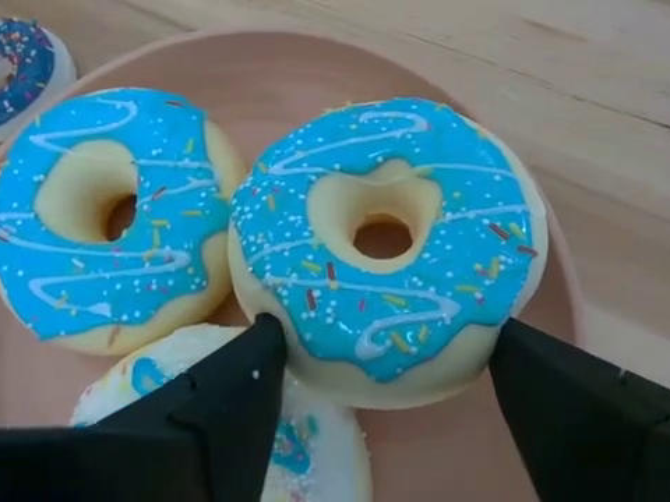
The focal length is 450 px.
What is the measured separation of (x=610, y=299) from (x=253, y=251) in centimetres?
10.9

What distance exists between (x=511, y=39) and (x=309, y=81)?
0.074 meters

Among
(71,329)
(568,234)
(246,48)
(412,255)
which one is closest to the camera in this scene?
(412,255)

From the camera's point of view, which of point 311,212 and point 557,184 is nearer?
point 311,212

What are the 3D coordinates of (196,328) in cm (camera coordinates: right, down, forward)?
(-3.6, 2.0, 11.8)

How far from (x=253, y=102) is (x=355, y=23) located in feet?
0.163

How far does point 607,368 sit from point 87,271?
124 mm

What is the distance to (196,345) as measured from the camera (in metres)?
0.114

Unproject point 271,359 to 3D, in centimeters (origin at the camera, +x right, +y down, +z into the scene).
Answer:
(-1.2, 2.1, 8.9)

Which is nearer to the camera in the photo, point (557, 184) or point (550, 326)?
point (550, 326)

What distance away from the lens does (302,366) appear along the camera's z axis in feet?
0.322

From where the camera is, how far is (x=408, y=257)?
0.100 metres

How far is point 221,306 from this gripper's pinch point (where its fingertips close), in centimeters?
5.3

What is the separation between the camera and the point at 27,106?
166 millimetres

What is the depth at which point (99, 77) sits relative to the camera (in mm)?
164

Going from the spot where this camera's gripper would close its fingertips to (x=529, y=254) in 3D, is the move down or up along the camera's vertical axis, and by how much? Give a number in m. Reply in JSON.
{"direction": "up", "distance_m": 0.018}

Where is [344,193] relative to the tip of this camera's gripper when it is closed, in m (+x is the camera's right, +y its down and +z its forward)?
(-0.010, -0.033, 0.004)

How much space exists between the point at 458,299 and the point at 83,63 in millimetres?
180

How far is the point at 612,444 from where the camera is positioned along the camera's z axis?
6.3 cm

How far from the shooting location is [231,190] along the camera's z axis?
4.95 inches

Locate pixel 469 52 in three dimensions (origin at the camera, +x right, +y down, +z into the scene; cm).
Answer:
(4.8, -7.1, 16.2)

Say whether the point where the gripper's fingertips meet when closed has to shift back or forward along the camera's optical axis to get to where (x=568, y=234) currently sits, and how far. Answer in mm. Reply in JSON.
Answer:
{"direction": "forward", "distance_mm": 34}

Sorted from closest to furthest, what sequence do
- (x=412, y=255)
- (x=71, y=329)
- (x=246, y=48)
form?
(x=412, y=255) < (x=71, y=329) < (x=246, y=48)

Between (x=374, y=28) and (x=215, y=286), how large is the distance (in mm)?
114

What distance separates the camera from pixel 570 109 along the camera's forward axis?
0.152 meters

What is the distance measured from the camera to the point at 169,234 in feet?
0.401

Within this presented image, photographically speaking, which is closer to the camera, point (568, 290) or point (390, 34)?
point (568, 290)
